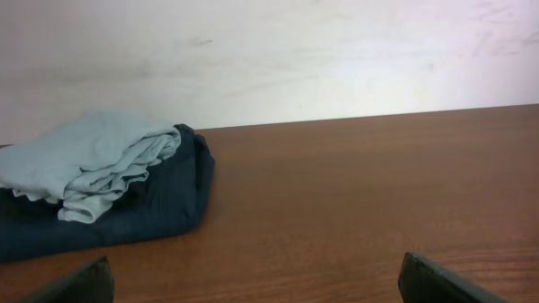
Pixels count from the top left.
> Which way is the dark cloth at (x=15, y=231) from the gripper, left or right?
Looks like left.
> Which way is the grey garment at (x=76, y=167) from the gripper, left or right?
Looks like left.
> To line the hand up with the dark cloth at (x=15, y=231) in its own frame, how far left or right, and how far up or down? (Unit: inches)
In the tool frame, pointing the fingers straight at the dark cloth at (x=15, y=231) calls for a shift of 10.2 inches to the left and 5.1 inches down.
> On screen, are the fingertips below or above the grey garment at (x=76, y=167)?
In the picture, the fingertips are below the grey garment at (x=76, y=167).
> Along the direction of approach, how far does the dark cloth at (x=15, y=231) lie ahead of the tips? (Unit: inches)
About 7.0 inches, forward only.
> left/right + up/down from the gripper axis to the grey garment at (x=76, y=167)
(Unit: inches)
The gripper should go 7.7 inches to the left and 2.8 inches down.
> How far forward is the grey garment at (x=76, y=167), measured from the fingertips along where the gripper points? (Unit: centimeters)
About 21.4 centimeters.
